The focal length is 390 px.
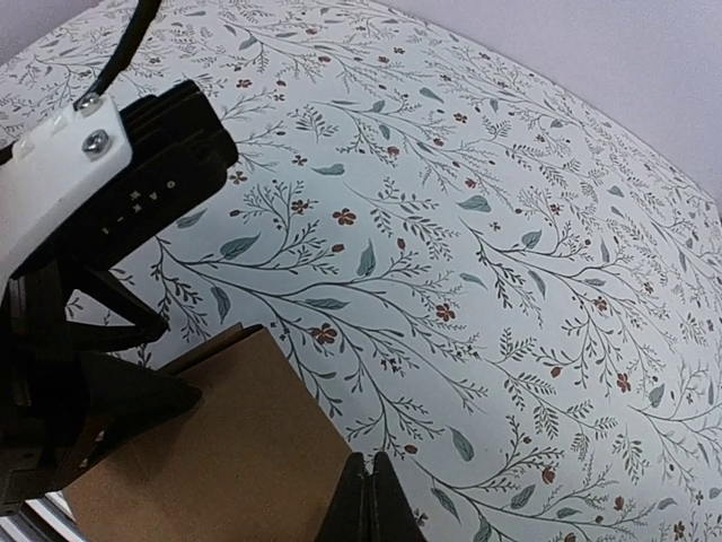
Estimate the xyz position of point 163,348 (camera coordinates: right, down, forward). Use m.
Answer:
(-0.127, 0.051, 0.219)

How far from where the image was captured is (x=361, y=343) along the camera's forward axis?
0.249 metres

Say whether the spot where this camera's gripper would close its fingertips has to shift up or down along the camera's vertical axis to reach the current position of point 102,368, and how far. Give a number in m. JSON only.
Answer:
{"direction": "up", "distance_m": 0.022}

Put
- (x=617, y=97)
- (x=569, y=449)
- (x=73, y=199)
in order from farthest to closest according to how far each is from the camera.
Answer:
(x=617, y=97), (x=569, y=449), (x=73, y=199)

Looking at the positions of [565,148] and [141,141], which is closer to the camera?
[141,141]

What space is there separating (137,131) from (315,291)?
192 mm

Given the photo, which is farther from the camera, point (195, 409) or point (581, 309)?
point (581, 309)

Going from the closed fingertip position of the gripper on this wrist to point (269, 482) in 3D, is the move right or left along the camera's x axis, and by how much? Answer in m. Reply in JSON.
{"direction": "left", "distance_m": 0.043}

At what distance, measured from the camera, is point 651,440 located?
248 millimetres

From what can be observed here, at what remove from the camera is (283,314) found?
24.8 cm

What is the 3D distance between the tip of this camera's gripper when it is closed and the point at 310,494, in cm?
8.1

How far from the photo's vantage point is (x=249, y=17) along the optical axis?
1.430 ft

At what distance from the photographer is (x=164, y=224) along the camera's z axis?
91 mm

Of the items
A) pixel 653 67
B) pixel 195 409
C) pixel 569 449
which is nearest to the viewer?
pixel 195 409

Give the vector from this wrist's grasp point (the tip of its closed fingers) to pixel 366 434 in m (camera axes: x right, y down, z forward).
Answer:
(0.001, 0.048, 0.127)

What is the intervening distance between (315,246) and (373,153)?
116mm

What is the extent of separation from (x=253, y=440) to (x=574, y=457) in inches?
9.01

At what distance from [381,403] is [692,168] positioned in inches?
26.12

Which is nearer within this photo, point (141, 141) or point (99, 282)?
point (141, 141)

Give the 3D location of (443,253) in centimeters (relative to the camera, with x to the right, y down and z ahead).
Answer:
(6.4, -1.2, 29.7)

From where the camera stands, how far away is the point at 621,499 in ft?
0.719

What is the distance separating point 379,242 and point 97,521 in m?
0.257

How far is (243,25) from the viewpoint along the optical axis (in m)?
0.422

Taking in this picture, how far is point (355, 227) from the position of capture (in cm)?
29.3

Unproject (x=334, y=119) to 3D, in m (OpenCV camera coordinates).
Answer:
(-0.027, -0.144, 0.352)

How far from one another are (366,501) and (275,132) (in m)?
0.319

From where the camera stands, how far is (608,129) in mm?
480
